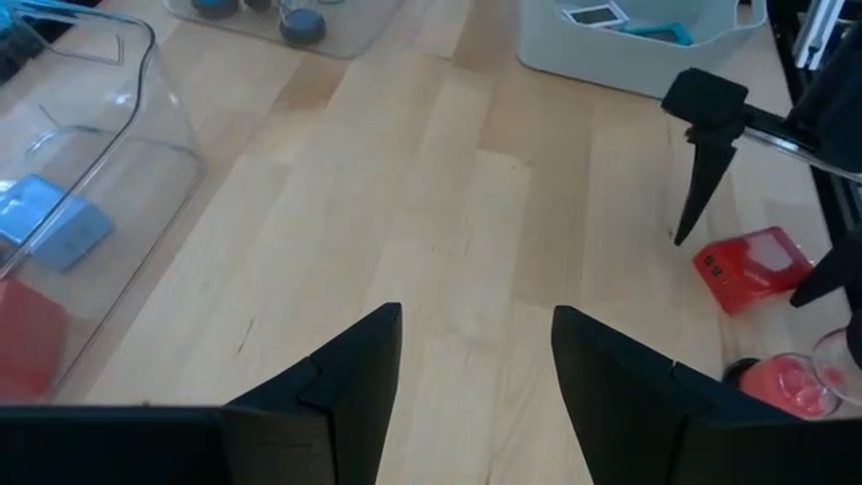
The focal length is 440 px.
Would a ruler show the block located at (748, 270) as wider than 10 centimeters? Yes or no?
No.
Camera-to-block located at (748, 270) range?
28.6 centimeters.
